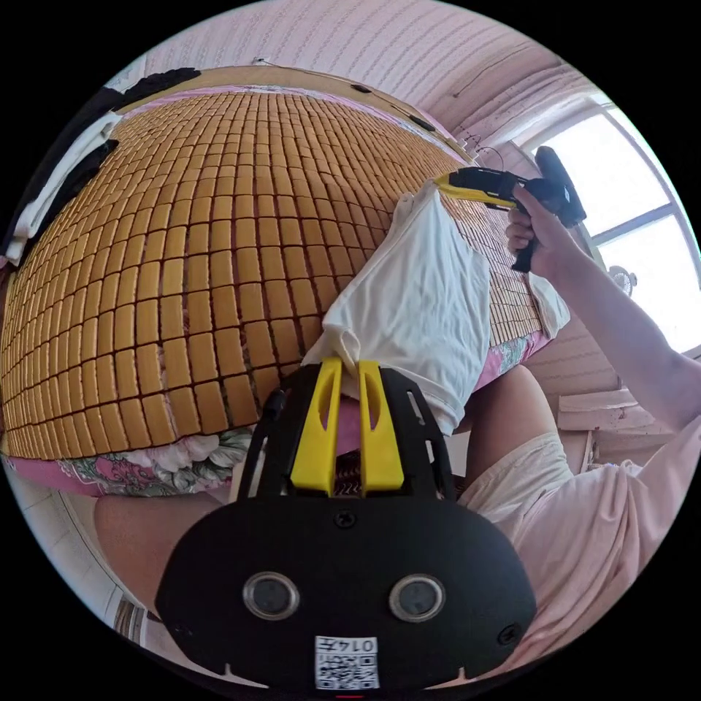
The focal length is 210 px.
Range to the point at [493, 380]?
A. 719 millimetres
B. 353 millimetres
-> B
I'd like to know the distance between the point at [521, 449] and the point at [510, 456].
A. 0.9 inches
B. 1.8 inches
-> A
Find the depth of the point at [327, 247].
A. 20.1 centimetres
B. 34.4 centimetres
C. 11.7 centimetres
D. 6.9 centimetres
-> A
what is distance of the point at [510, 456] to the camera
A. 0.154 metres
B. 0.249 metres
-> B
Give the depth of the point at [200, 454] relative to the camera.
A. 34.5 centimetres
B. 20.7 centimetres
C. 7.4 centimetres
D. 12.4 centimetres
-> D
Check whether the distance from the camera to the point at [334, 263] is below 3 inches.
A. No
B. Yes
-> A
